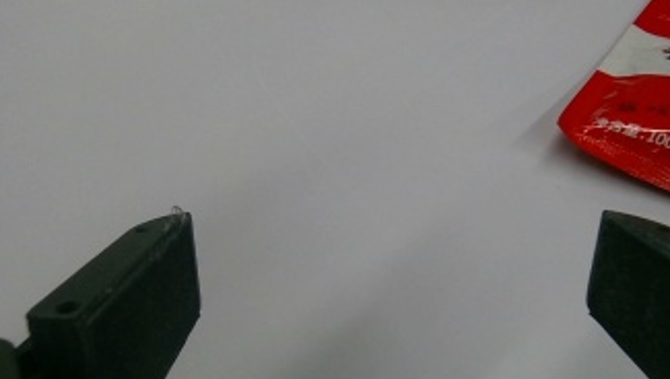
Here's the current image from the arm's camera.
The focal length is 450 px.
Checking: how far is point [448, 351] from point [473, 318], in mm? About 15 millimeters
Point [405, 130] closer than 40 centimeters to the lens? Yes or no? Yes
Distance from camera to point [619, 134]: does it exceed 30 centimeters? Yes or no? No
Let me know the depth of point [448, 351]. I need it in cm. About 14.7 centimeters
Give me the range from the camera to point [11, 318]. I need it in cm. About 16.1 centimeters
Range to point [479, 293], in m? About 0.160 meters
